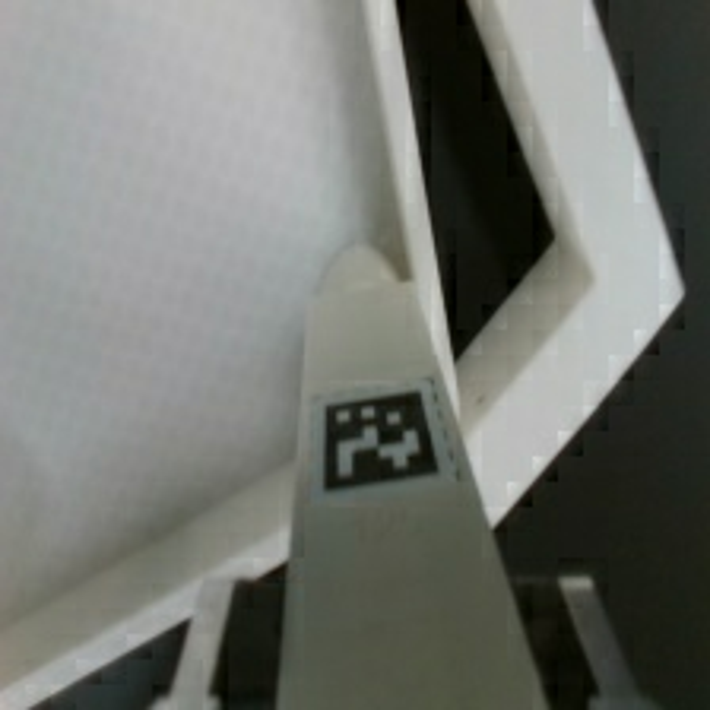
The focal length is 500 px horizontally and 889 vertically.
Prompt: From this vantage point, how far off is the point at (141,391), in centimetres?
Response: 14.4 cm

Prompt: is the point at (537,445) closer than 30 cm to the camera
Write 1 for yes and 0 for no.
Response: 1

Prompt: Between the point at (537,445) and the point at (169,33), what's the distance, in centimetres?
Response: 12.2 cm

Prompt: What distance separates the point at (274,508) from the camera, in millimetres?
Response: 144 mm

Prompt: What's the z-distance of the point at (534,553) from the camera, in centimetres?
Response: 19.4 cm

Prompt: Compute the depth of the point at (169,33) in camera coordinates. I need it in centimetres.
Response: 13.0 cm

